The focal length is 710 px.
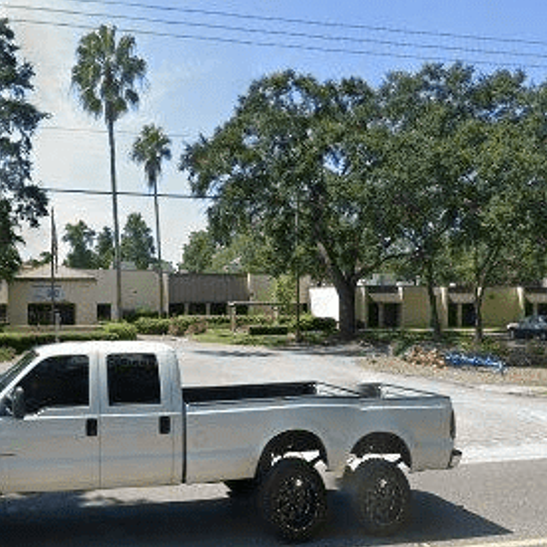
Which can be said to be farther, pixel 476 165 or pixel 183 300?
pixel 183 300

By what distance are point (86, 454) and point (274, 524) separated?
76.2 inches

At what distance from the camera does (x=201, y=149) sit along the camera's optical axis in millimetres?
43640

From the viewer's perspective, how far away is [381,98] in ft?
135

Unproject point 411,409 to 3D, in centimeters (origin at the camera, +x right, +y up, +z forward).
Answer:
(142, -145, 783)

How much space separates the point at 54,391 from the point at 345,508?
148 inches

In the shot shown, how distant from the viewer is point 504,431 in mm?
14220

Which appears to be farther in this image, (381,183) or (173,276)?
(173,276)

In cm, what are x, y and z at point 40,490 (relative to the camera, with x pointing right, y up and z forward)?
(-220, -206, 645)

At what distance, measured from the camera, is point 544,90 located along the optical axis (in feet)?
103

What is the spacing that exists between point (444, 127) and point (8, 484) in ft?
109

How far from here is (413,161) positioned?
107ft

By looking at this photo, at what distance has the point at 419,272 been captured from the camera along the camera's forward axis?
44.9 meters

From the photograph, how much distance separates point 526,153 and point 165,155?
3232cm

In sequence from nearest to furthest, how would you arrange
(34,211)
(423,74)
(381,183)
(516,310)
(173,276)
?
(34,211) < (381,183) < (423,74) < (173,276) < (516,310)

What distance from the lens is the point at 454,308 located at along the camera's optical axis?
6978 centimetres

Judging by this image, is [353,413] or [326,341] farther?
[326,341]

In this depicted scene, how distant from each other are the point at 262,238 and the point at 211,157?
5.59 m

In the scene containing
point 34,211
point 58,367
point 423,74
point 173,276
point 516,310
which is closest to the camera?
point 58,367

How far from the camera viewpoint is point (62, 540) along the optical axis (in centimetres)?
678

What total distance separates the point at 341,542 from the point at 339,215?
3405 cm

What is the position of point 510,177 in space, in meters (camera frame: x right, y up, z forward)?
(8.97, 3.67, 29.59)

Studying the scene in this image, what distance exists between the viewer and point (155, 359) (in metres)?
7.02
